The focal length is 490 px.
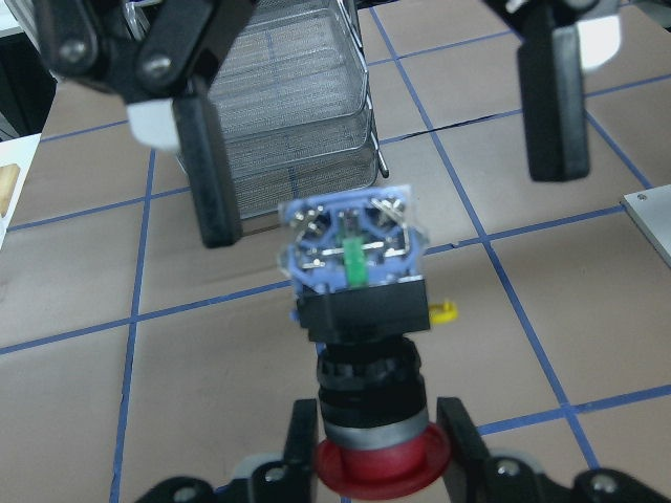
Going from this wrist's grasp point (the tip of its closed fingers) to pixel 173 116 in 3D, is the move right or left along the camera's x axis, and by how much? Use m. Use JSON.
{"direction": "left", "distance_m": 0.052}

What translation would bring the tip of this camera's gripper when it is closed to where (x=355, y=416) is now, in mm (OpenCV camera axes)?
(-8, -16, -37)

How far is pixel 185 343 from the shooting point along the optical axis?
0.611 m

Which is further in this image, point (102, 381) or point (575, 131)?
point (102, 381)

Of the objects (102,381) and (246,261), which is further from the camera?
(246,261)

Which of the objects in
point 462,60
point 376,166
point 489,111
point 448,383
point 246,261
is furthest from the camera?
point 462,60

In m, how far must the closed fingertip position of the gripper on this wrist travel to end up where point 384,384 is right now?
0.044

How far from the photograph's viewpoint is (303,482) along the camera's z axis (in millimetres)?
114

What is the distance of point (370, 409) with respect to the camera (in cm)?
12.2

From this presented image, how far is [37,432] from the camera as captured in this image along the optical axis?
56.4 cm

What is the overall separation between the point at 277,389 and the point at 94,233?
0.418 metres

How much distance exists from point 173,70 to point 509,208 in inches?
24.52

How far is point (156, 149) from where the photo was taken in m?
0.870

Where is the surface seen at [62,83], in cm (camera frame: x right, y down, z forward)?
(-61.5, -37.9, 108.0)

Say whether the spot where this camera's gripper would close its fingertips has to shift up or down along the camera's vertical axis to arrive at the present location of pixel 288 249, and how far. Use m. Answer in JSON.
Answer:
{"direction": "up", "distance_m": 0.058}

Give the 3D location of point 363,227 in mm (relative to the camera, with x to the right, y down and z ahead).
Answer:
(6, -6, 121)

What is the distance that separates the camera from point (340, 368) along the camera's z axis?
0.411 ft

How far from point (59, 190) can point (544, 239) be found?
78.6 centimetres

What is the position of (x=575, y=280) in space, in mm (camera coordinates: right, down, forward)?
(285, 33, 587)

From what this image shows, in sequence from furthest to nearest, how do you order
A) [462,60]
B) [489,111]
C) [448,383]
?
[462,60]
[489,111]
[448,383]

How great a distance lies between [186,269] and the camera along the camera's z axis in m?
0.687

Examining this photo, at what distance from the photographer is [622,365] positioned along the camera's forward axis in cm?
51.5

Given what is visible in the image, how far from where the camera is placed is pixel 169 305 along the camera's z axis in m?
0.651

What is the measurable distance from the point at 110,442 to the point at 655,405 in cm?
57.9

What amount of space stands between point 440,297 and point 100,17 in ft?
1.735

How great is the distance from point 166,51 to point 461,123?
74.6 centimetres

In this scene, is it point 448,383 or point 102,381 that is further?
point 102,381
